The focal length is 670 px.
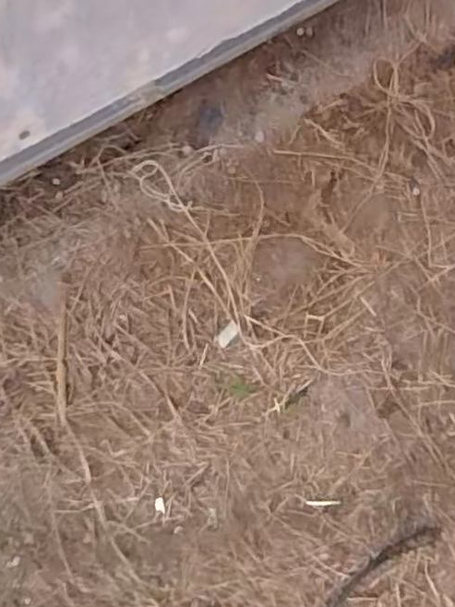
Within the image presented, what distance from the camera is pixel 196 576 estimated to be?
45.6cm

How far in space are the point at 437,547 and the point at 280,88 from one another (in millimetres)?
363

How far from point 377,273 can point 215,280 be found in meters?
0.121

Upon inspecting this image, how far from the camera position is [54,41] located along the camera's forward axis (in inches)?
14.80

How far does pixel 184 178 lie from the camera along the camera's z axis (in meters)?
0.514

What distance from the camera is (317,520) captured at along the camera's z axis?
0.451 m

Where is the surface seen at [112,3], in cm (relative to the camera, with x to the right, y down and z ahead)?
(-6.3, -16.7, 37.4)

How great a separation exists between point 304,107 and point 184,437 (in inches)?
10.72

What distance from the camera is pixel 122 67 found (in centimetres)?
42.7

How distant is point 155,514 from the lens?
0.469 m

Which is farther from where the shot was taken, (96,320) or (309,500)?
(96,320)

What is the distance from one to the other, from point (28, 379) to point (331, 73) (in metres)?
0.335

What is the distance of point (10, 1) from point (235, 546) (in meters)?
0.353

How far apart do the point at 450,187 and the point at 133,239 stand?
24.6 centimetres

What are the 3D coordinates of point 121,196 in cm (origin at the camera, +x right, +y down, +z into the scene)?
(-7.9, -8.2, 51.5)

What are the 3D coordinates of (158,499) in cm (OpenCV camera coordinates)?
(-4.6, 13.5, 47.0)

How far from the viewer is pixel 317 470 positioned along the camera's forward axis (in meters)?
0.463

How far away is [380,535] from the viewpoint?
447 millimetres

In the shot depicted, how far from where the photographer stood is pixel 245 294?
493 mm

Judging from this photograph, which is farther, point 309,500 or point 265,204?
point 265,204
